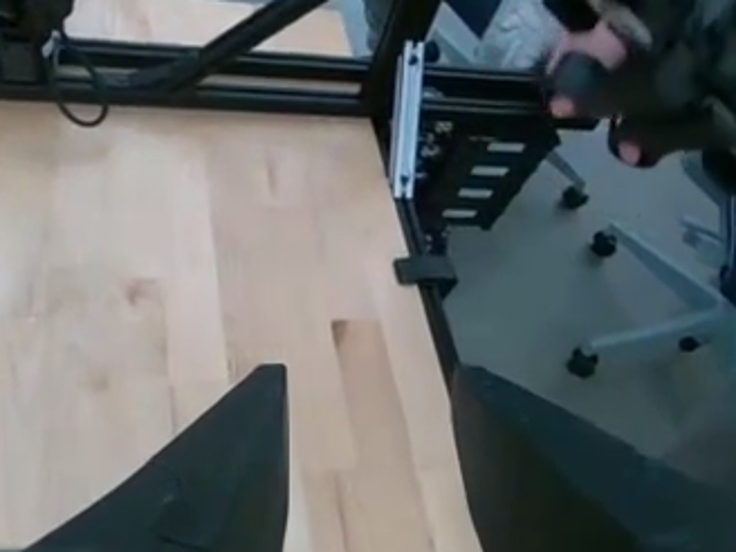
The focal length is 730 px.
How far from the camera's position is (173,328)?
582 mm

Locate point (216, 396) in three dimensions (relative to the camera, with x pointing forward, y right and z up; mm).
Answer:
(561, -119, -94)

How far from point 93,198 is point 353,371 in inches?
10.83

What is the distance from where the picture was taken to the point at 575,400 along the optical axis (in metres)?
1.710

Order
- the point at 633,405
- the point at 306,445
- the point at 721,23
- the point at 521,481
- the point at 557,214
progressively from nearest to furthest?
the point at 521,481, the point at 721,23, the point at 306,445, the point at 633,405, the point at 557,214

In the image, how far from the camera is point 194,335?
583 mm

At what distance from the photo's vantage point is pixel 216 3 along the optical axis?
81.4 cm

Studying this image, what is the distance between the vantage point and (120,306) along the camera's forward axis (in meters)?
0.577

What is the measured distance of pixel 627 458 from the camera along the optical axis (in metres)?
0.076

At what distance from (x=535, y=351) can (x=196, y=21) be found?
3.993 ft

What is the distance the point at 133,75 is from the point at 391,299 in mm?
336

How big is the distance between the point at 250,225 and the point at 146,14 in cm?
29.8

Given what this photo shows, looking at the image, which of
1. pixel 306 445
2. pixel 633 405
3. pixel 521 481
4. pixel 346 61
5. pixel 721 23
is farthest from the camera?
pixel 633 405

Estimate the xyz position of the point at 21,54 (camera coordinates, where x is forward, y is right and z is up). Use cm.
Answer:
(63.1, -31.7, 20.2)

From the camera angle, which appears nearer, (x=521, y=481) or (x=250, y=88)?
(x=521, y=481)

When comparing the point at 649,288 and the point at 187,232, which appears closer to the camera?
the point at 187,232

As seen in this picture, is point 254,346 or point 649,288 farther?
point 649,288

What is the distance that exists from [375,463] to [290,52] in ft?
1.470

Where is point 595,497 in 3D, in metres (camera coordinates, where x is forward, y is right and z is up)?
(0.068, 0.020, -0.020)

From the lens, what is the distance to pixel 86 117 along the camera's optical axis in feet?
2.194

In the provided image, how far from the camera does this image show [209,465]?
0.072 metres

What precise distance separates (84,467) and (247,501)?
482mm

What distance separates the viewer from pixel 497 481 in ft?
0.293
